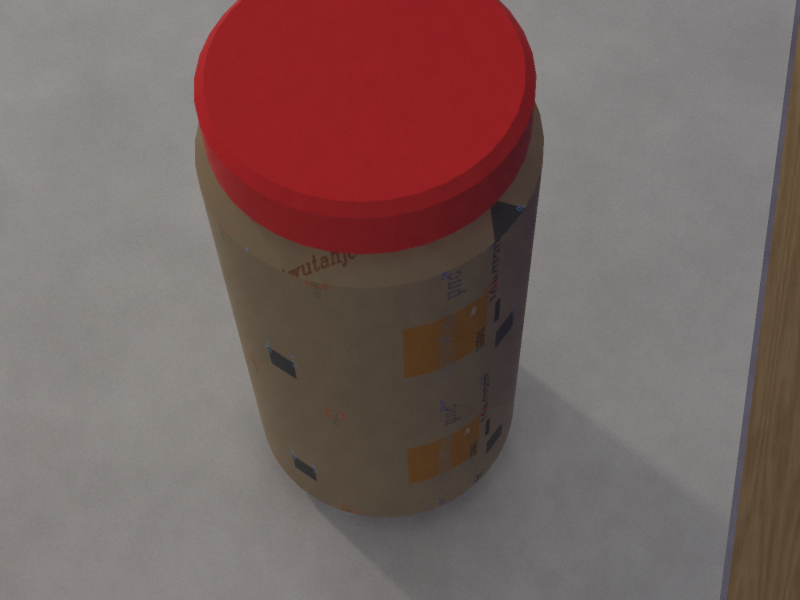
### Give me the range from the camera to the jar at <374, 233>.
(A) 22.2 cm (B) 43.1 cm
A

### camera to the spot at pixel <420, 47> longer than camera to the spot at pixel <188, 177>?
(A) Yes (B) No
B

### i need the depth for the spot at pixel <346, 458>
(A) 14.9 cm (B) 29.8 cm (C) 59.5 cm (D) 118.8 cm
B

### Depth reading at the spot at pixel <358, 66>?
(A) 23.2 cm (B) 14.0 cm
A

### What's the as-the-crow-flies distance from the spot at pixel <346, 458> to the jar at <374, 233>?
(A) 9.1 cm (B) 1.3 cm (C) 4.8 cm (D) 2.5 cm
A

